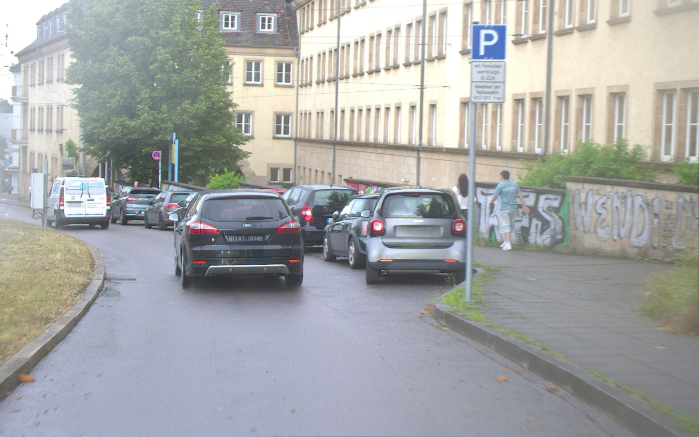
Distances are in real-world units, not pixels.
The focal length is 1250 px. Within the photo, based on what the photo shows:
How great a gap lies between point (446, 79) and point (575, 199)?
2795 cm

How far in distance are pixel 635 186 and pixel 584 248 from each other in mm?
2114

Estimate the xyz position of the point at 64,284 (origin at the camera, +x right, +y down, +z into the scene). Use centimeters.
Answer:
(-387, 96, 1710)

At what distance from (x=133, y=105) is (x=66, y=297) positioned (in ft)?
166

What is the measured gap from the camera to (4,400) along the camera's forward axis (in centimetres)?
868

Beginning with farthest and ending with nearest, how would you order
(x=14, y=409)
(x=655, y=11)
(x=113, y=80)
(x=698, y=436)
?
(x=113, y=80) > (x=655, y=11) > (x=14, y=409) > (x=698, y=436)

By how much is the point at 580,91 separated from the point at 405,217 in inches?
795

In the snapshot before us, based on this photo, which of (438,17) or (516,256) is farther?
(438,17)

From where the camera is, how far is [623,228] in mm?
24501

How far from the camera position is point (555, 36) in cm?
4013

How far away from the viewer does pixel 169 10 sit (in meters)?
66.0

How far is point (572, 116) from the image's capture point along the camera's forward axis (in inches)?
1536

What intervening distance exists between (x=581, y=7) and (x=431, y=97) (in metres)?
18.0

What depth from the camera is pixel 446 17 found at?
54747mm

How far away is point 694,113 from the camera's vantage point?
30.4 metres

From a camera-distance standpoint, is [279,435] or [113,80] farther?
[113,80]

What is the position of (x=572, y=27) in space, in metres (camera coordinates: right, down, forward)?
(6.92, -5.68, 38.26)

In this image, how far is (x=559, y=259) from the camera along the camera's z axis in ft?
73.8

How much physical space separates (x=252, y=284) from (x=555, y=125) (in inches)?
945

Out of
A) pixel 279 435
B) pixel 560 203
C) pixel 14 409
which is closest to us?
pixel 279 435

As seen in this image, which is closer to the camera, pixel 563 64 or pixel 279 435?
pixel 279 435

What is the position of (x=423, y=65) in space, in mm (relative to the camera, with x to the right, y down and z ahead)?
(3529, -6861, 58007)

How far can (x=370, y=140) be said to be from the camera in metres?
69.4
